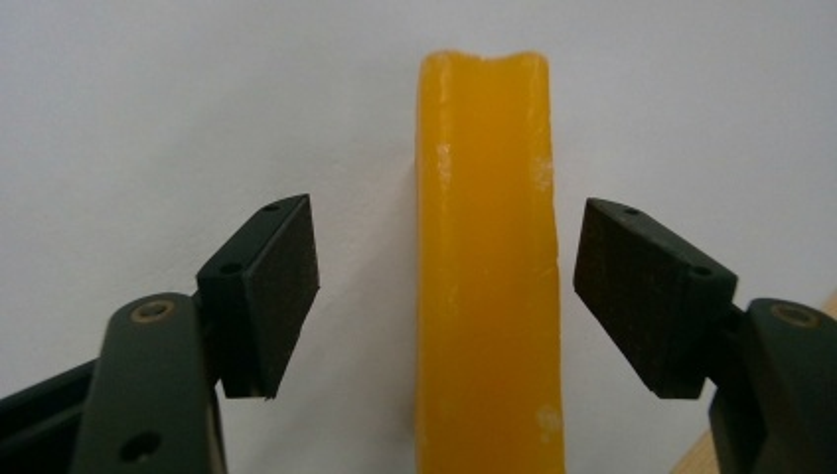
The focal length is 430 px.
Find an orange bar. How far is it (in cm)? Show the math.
Pixel: (490, 423)
Edge pixels: (419, 262), (555, 262)
Size in pixels = 555 − 419 = 136 px
Physical size ≈ 2.8 cm
Depth = focal length × physical size / size in pixels = 430 × 2.8 / 136 = 8.9 cm
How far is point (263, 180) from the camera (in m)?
0.156
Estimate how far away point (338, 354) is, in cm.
14.9
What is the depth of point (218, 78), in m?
0.160
